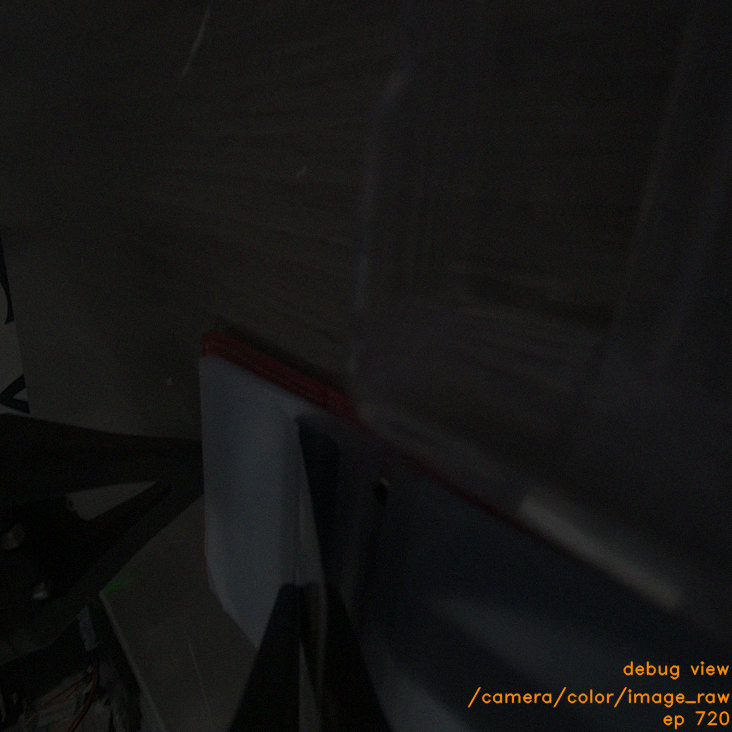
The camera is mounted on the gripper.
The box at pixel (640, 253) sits 9 centimeters from the gripper's fingertips.
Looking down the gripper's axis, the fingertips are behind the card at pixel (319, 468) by 3 centimeters.
